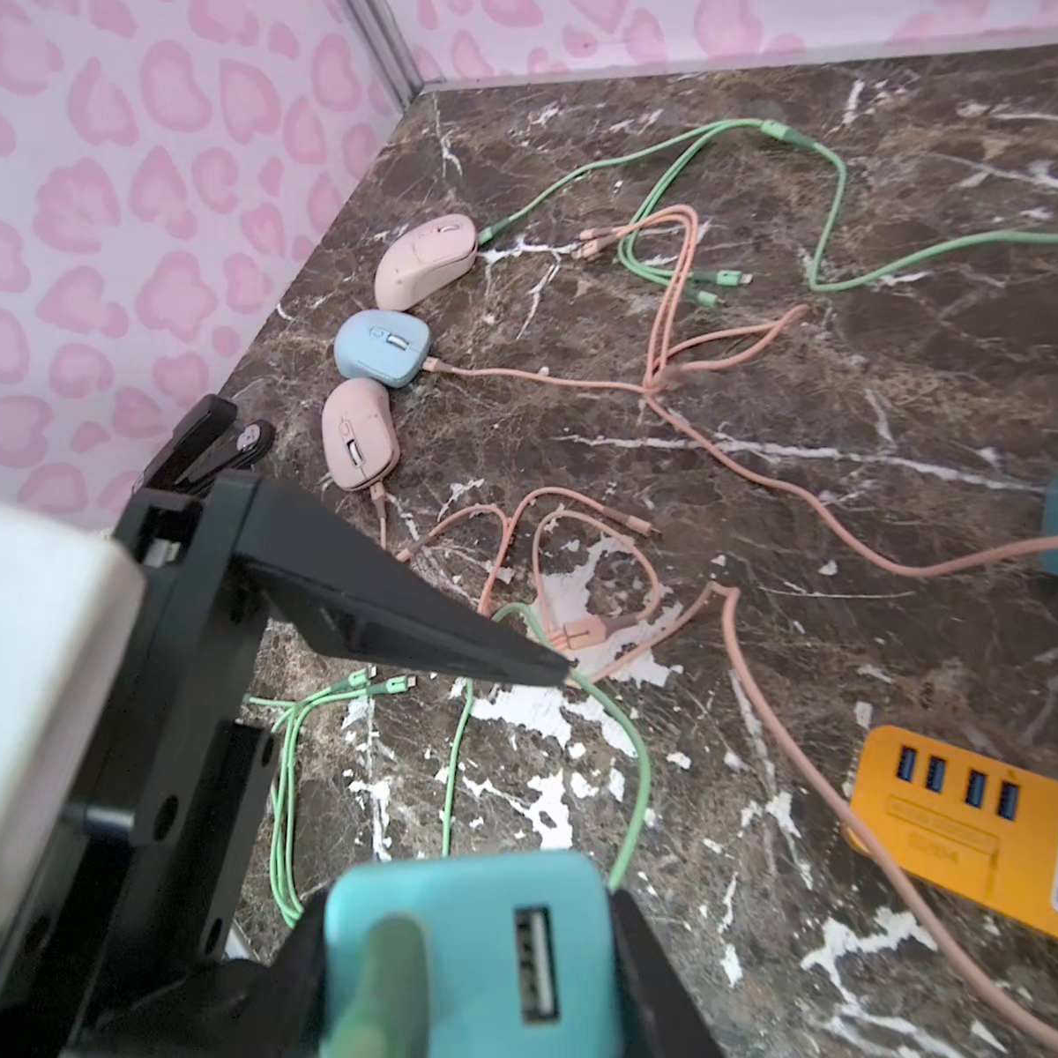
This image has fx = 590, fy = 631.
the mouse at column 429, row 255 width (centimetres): 5.4
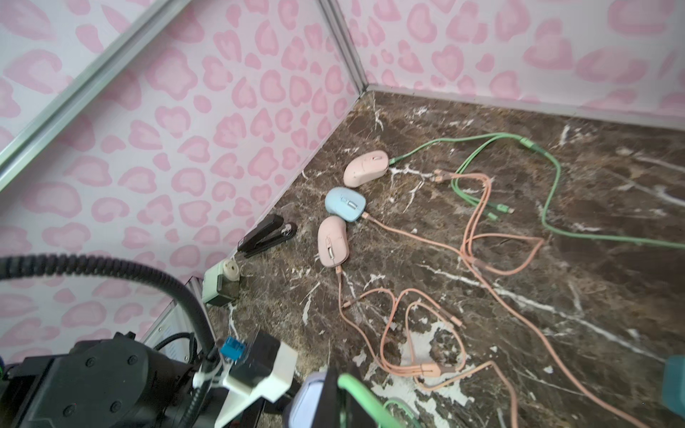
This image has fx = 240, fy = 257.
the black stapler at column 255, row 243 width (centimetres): 6.8
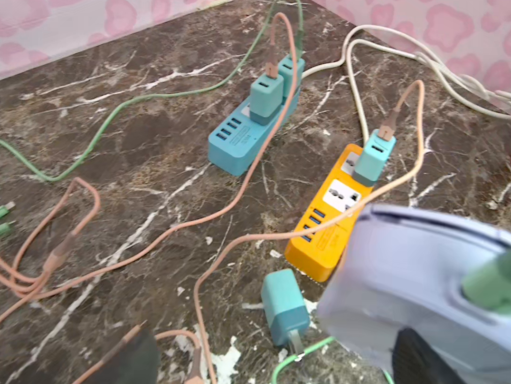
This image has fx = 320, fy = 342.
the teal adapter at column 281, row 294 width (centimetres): 3.3
